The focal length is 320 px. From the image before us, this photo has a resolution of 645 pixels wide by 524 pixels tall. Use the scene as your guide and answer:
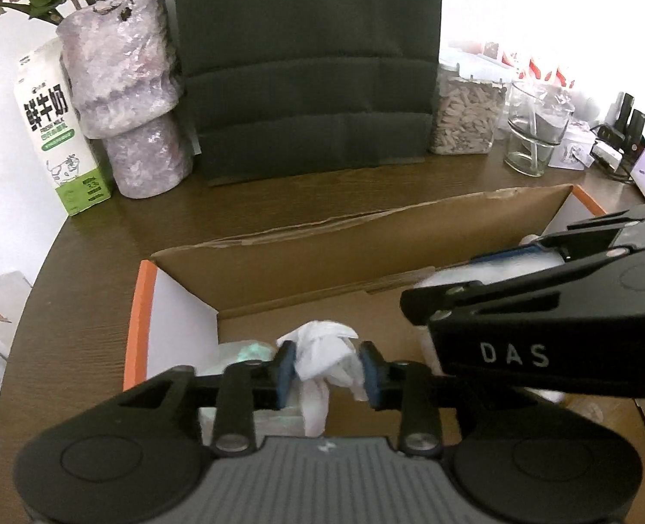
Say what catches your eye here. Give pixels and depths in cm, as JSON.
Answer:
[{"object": "cardboard box", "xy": [288, 257], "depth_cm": 19.4}, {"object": "crumpled white tissue", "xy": [322, 360], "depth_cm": 13.3}, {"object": "brown worktop", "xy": [93, 248], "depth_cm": 28.8}]

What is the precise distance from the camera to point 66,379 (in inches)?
7.31

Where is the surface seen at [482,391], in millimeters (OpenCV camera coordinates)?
(45, 36, 77)

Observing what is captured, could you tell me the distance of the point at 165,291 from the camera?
16.6 centimetres

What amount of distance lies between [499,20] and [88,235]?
23.62 inches

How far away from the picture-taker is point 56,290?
249 mm

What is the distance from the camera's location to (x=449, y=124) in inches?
13.24

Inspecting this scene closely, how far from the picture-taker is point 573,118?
0.385 metres

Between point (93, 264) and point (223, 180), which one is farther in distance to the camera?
point (223, 180)

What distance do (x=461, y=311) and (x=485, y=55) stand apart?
0.428 meters

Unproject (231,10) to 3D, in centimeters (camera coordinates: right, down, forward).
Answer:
(-8.3, -22.7, 21.6)

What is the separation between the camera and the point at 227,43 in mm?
239

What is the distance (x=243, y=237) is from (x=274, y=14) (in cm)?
21.6

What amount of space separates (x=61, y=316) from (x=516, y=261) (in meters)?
0.349

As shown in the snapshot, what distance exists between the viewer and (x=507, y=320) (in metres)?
0.067

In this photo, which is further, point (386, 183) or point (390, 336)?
point (386, 183)

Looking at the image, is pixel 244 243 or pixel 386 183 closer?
pixel 244 243

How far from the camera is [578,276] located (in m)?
0.069
